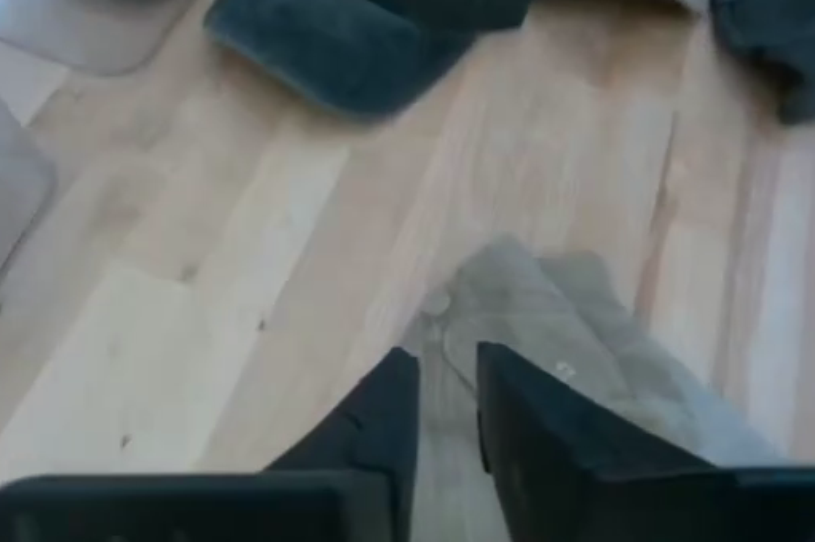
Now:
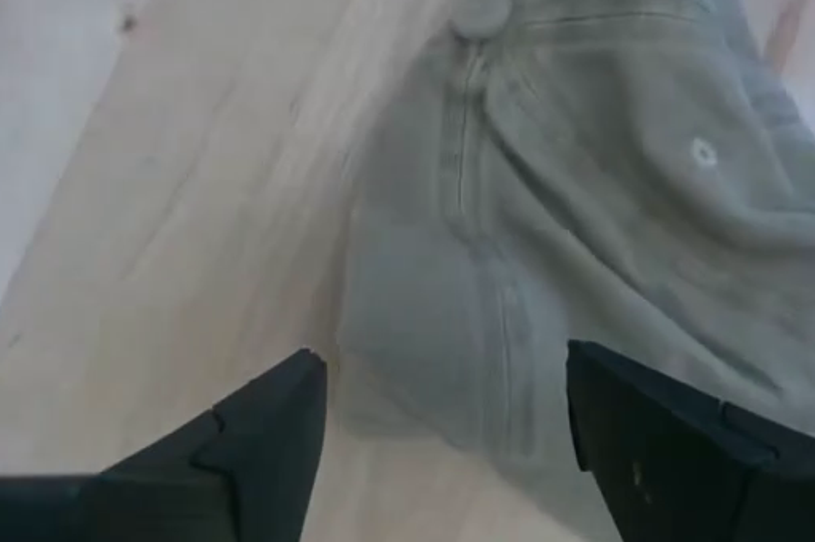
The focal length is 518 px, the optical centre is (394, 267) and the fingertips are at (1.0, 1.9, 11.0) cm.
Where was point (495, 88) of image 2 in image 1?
[448, 340]
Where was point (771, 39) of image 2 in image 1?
[639, 292]
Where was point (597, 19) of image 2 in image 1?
[495, 304]
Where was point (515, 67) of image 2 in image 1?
[458, 328]
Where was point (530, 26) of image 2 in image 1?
[464, 306]
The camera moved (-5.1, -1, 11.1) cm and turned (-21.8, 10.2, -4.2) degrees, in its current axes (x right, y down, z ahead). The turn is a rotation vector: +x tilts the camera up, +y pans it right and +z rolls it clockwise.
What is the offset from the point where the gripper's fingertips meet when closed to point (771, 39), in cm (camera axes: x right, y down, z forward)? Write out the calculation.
Match in image 1: (639, 292)
Lens distortion: small
Without the rotation = (639, 292) rotated by (21.8, -10.2, 4.2) degrees = (547, 108)
Shift in x = 547 - 771 = -224 px
Pixels from centre = 547 - 394 = 153 px
Depth = (focal length × move right - pixels from centre × move ahead) / shift = (518 × (-5.1) - 153 × 11.1) / (-224) = (-2641.8 - 1698.3) / (-224) = -4340.1 / (-224) = 19.4 cm
Right of the camera ≈ 14.3 cm
Down from the camera ≈ -8.7 cm
Offset = (right, down, depth) - fingertips = (14.3, -8.7, 19.4) - (1.0, 1.9, 11.0) = (13.3, -10.6, 8.4) cm
Between the fingers? no
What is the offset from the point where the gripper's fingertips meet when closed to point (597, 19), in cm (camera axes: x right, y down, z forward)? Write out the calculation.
Match in image 1: (495, 304)
Lens distortion: small
Without the rotation = (495, 304) rotated by (21.8, -10.2, 4.2) degrees = (407, 107)
Shift in x = 407 - 597 = -190 px
Pixels from centre = 407 - 394 = 13 px
Depth = (focal length × move right - pixels from centre × move ahead) / shift = (518 × (-5.1) - 13 × 11.1) / (-190) = (-2641.8 - 144.3) / (-190) = -2786.1 / (-190) = 14.7 cm
Right of the camera = (x - centre x) × depth / focal length = (597 - 394) × 14.7 / 518 = 5.8 cm
Down from the camera = (y - centre y) × depth / focal length = (19 - 267) × 14.7 / 518 = -7.0 cm
Offset = (right, down, depth) - fingertips = (5.8, -7.0, 14.7) - (1.0, 1.9, 11.0) = (4.8, -8.9, 3.7) cm
Between the fingers? no
